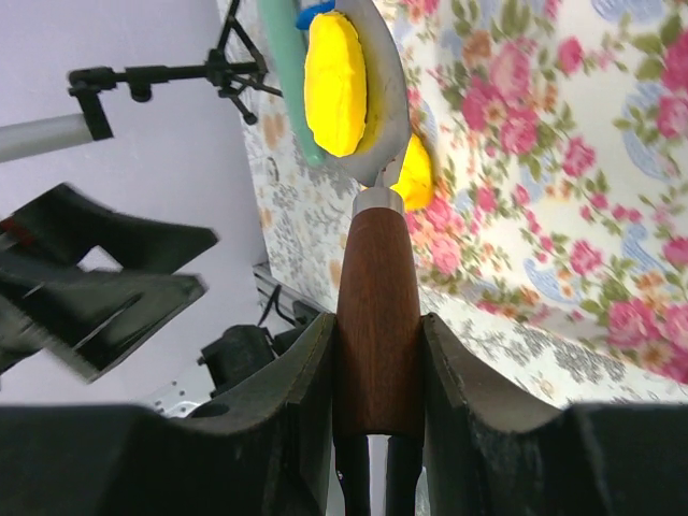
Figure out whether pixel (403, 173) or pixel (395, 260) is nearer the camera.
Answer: Closer: pixel (395, 260)
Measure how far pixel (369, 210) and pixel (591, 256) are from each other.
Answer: I'd say 0.146 metres.
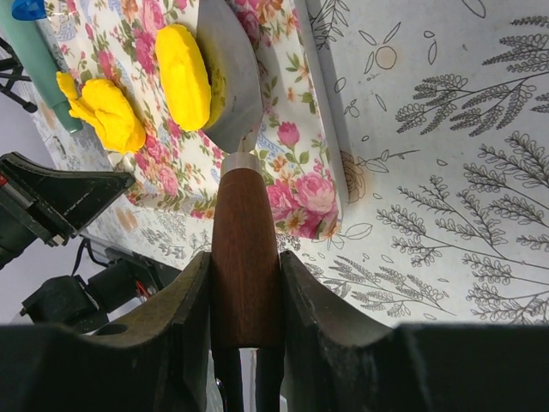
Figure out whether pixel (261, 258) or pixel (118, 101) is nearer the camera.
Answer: Closer: pixel (261, 258)
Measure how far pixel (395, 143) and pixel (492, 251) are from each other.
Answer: I'd say 0.060 metres.
